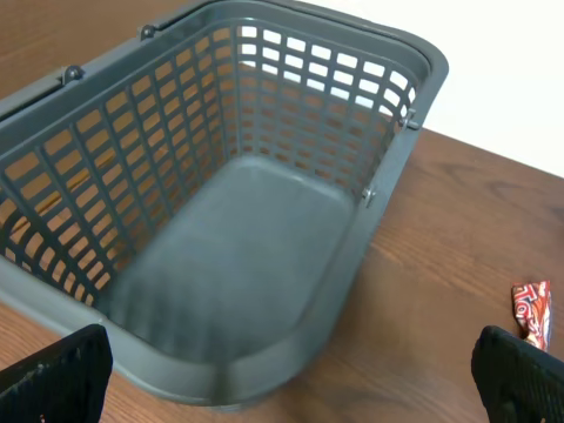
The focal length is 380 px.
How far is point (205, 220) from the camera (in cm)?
55.8
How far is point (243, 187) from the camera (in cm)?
60.6
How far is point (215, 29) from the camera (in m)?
0.48
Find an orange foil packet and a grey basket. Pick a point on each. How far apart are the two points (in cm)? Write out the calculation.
Orange foil packet: at (530, 294), depth ≈ 50.3 cm
Grey basket: at (154, 199), depth ≈ 50.8 cm
Difference across the image ≈ 51.6 cm
Depth difference = 50.8 − 50.3 = 0.5 cm
Total distance = √(difference across the image² + depth difference²) = √(51.6² + 0.5²) = 51.6 cm
